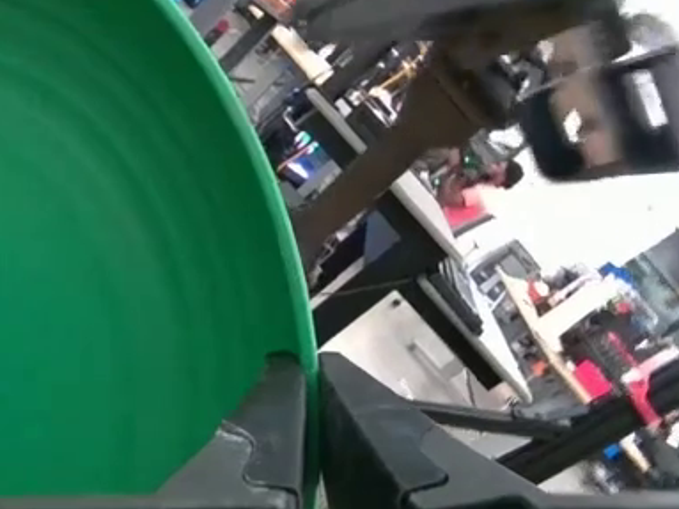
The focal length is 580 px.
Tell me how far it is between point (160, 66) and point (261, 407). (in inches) 3.0 in
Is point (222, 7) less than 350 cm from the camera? Yes
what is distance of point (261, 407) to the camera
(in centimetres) 7.8 cm
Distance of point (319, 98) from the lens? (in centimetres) 120.0 cm
